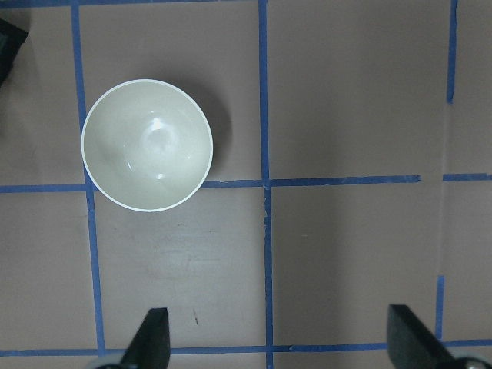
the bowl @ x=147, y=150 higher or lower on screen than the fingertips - Higher.
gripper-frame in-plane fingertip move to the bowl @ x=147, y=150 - Left 149 millimeters, then up 69 millimeters.
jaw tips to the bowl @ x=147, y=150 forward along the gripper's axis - 327 millimeters.
